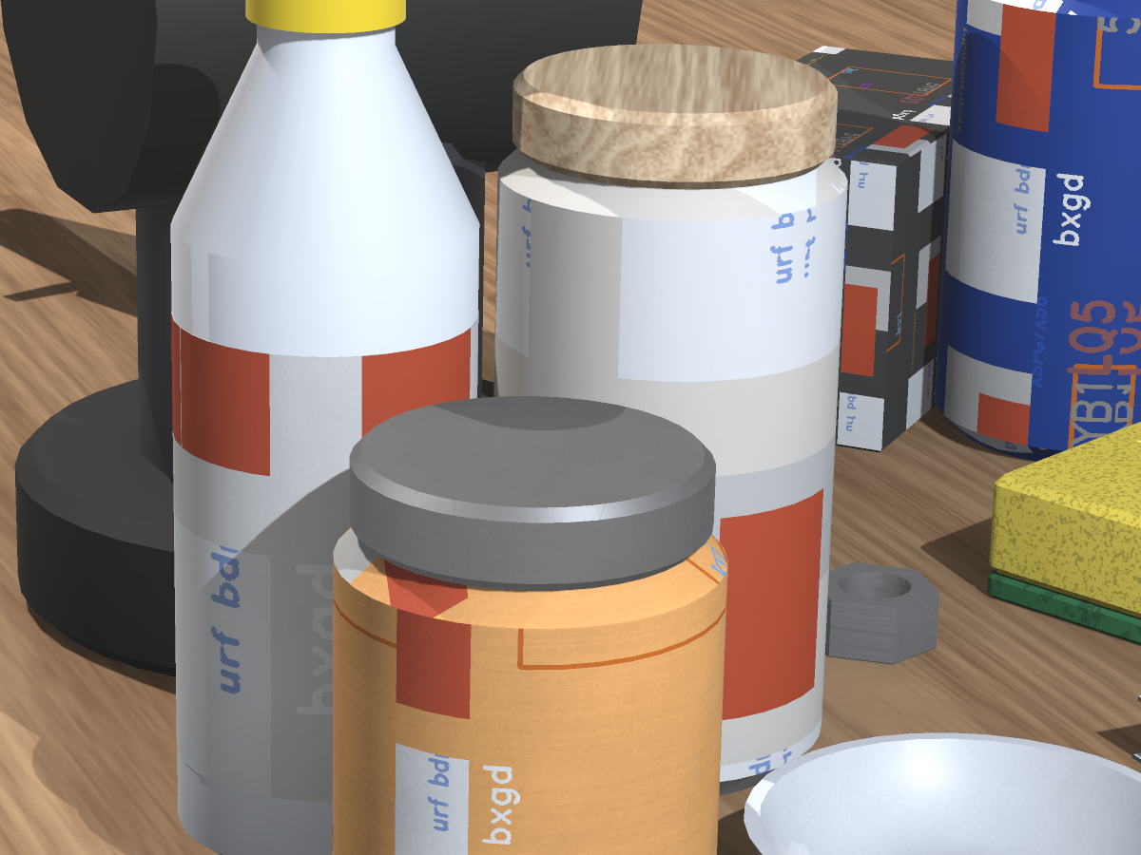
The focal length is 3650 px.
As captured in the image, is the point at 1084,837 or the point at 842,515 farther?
the point at 842,515

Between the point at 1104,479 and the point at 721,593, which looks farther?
the point at 1104,479

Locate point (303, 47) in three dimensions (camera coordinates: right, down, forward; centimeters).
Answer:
(-4.9, -7.0, 67.4)

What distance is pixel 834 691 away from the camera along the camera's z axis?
0.801m

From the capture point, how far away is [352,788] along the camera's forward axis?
64.4 cm

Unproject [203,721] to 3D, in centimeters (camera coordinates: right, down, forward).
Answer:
(-7.1, 5.7, 71.0)

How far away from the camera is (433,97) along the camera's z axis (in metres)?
0.780

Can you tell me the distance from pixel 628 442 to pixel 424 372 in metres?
0.055

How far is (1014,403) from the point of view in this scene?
94.4 cm

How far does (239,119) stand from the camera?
681 mm

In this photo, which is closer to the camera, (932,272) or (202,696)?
(202,696)

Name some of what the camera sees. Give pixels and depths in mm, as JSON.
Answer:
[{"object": "nut", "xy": [879, 614], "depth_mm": 814}]

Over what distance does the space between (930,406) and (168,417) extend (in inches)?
10.03

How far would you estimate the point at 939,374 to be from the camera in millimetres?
970

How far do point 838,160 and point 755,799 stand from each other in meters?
0.280

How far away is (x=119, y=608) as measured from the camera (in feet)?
2.617

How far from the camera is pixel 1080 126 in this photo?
0.915m
